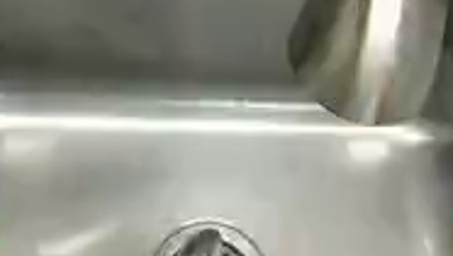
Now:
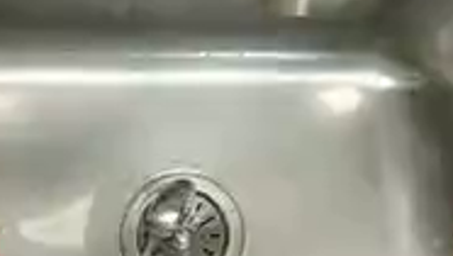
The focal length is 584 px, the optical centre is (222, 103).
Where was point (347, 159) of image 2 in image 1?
[376, 215]
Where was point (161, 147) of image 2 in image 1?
[189, 196]
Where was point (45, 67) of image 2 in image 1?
[77, 112]
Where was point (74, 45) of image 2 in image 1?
[107, 91]
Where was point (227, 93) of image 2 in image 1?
[256, 143]
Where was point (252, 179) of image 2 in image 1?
[279, 231]
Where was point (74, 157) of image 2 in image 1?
[102, 203]
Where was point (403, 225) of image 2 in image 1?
out of view
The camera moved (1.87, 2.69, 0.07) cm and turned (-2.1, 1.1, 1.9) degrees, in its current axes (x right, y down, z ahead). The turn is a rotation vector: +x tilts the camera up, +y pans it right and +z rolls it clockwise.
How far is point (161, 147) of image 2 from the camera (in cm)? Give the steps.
In image 1: (189, 196)
Lens distortion: small
Corrected for the turn = (189, 196) rotated by (2.1, -1.1, -1.9) degrees = (181, 175)
Parallax in y = 175 - 147 = 28 px
Pixels from centre = 175 - 103 = 72 px
Depth = (focal length * move down - pixels from centre * move ahead) / parallax = (584 * 2.69 - 72 * 0.07) / 28 = (1570.96 - 5.04) / 28 = 1565.92 / 28 = 55.9 cm
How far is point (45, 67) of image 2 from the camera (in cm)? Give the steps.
In image 1: (77, 112)
Lens distortion: small
Corrected for the turn = (77, 112) rotated by (2.1, -1.1, -1.9) degrees = (65, 96)
Parallax in y = 96 - 67 = 29 px
Pixels from centre = 96 - 103 = -7 px
Depth = (focal length * move down - pixels from centre * move ahead) / parallax = (584 * 2.69 - (-7) * 0.07) / 29 = (1570.96 - (-0.49)) / 29 = 1571.45 / 29 = 54.2 cm
